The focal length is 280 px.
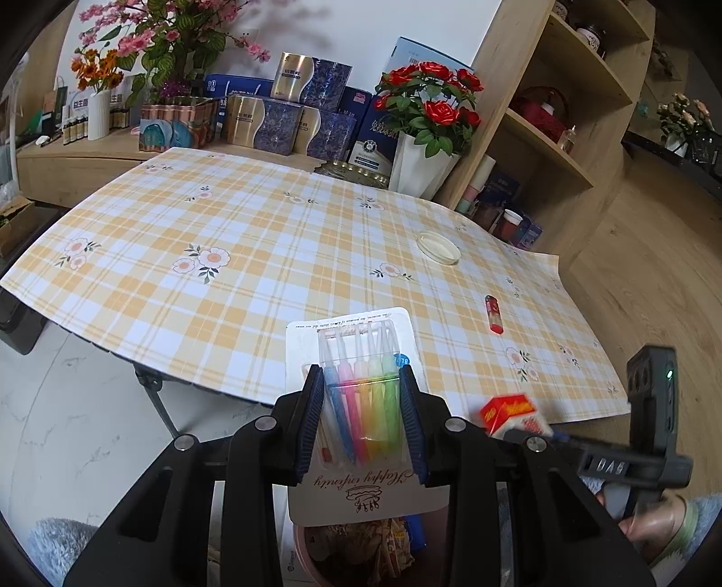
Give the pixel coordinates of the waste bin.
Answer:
[311,548]

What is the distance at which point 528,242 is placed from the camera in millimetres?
848

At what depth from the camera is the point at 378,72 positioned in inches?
28.35

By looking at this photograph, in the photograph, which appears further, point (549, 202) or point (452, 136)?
point (549, 202)

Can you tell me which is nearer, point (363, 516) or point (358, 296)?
point (363, 516)

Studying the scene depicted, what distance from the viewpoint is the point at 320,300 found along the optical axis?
30.6cm

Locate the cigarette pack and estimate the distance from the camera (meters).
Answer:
[510,413], 0.194 meters

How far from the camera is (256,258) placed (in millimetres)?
318

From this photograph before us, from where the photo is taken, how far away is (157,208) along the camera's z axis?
321 mm

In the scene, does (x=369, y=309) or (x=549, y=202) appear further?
(x=549, y=202)

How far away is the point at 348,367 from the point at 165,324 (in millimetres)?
192

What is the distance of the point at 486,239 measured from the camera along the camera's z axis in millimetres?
673

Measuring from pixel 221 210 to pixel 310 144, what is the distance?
1.771 feet

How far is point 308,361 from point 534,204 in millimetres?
1091

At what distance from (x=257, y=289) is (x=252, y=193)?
0.814 feet

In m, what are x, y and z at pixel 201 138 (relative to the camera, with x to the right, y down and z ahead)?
(-0.453, -0.466, 0.607)

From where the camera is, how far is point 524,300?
509 millimetres

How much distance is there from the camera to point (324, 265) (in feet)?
1.159

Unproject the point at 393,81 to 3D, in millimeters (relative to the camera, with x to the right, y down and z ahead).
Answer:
(82, -522, 507)
